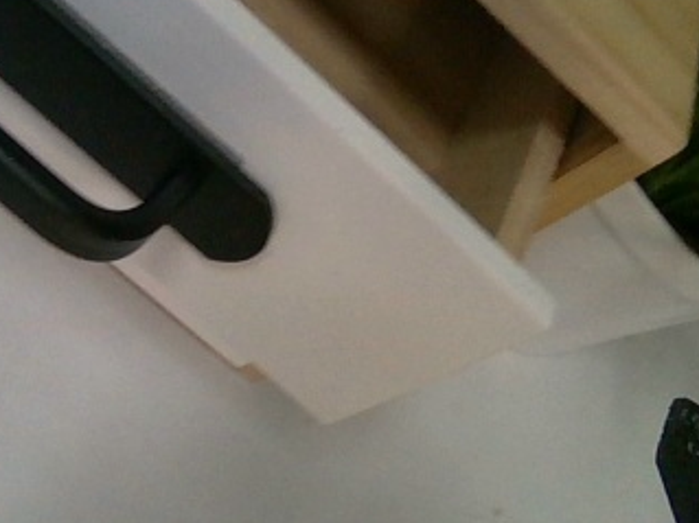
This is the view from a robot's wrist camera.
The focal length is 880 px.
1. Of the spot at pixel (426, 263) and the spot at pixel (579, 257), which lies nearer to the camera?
The spot at pixel (426, 263) is the nearer one.
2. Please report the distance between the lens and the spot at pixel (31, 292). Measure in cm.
About 33.0 cm.
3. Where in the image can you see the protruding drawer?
(358, 272)
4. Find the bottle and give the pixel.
The camera can't see the bottle from here.
